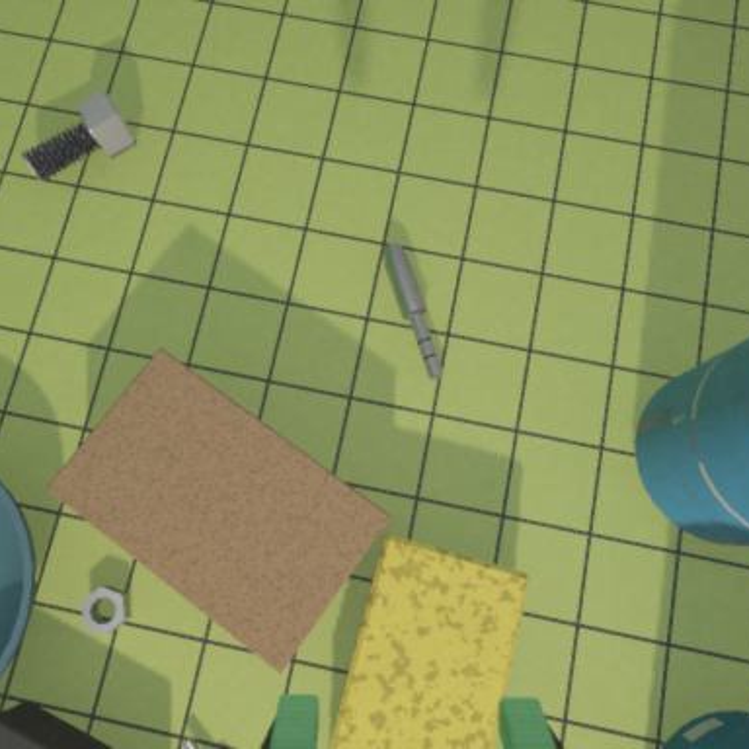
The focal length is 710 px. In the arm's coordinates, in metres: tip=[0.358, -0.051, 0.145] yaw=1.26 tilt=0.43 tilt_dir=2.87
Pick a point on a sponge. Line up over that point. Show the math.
Sponge: at (430, 652)
Going straight down, the gripper lands at: (396, 642)
Offset right in the image ≈ 0.012 m
Offset up in the image ≈ -0.004 m
Image right, in the arm's axes = (cos(yaw), sin(yaw)) = (cos(1.26), sin(1.26)) = (0.306, 0.952)
Image up, in the arm's axes = (-sin(yaw), cos(yaw)) = (-0.952, 0.306)
Move = offset right × image right + offset up × image up = 0.012 × (0.306, 0.952) + (-0.004) × (-0.952, 0.306) = (0.007, 0.010) m
New position = tip + move = (0.358, -0.051) + (0.007, 0.010) = (0.365, -0.041) m
Distance to move = √(0.007² + 0.010²) = 0.012 m
Lined up already (within 0.02 m)? 0.012 < 0.02, so yes
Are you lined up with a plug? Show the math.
Plug: at (410, 305)
Going straight down, the gripper lands at: (396, 642)
Offset right in the image ≈ 0.006 m
Offset up in the image ≈ 0.133 m
Image right, in the arm's axes = (cos(yaw), sin(yaw)) = (cos(1.26), sin(1.26)) = (0.306, 0.952)
Image up, in the arm's axes = (-sin(yaw), cos(yaw)) = (-0.952, 0.306)
Move = offset right × image right + offset up × image up = 0.006 × (0.306, 0.952) + 0.133 × (-0.952, 0.306) = (-0.125, 0.046) m
New position = tip + move = (0.358, -0.051) + (-0.125, 0.046) = (0.233, -0.005) m
Distance to move = √((-0.125)² + 0.046²) = 0.133 m
Lined up (within 0.02 m)? 0.133 ≥ 0.02, so no
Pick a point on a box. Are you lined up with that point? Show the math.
Box: at (219, 508)
Going straight down, the gripper lands at: (396, 642)
Offset right in the image ≈ -0.065 m
Offset up in the image ≈ 0.046 m
Image right, in the arm's axes = (cos(yaw), sin(yaw)) = (cos(1.26), sin(1.26)) = (0.306, 0.952)
Image up, in the arm's axes = (-sin(yaw), cos(yaw)) = (-0.952, 0.306)
Move = offset right × image right + offset up × image up = -0.065 × (0.306, 0.952) + 0.046 × (-0.952, 0.306) = (-0.064, -0.048) m
New position = tip + move = (0.358, -0.051) + (-0.064, -0.048) = (0.294, -0.099) m
Distance to move = √((-0.064)² + (-0.048)²) = 0.080 m
Lined up (within 0.02 m)? 0.080 ≥ 0.02, so no
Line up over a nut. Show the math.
Nut: at (94, 615)
Going straight down, the gripper lands at: (396, 642)
Offset right in the image ≈ -0.120 m
Offset up in the image ≈ 0.004 m
Image right, in the arm's axes = (cos(yaw), sin(yaw)) = (cos(1.26), sin(1.26)) = (0.306, 0.952)
Image up, in the arm's axes = (-sin(yaw), cos(yaw)) = (-0.952, 0.306)
Move = offset right × image right + offset up × image up = -0.120 × (0.306, 0.952) + 0.004 × (-0.952, 0.306) = (-0.041, -0.113) m
New position = tip + move = (0.358, -0.051) + (-0.041, -0.113) = (0.317, -0.164) m
Distance to move = √((-0.041)² + (-0.113)²) = 0.120 m
Lined up already (within 0.02 m)? 0.120 ≥ 0.02, so no
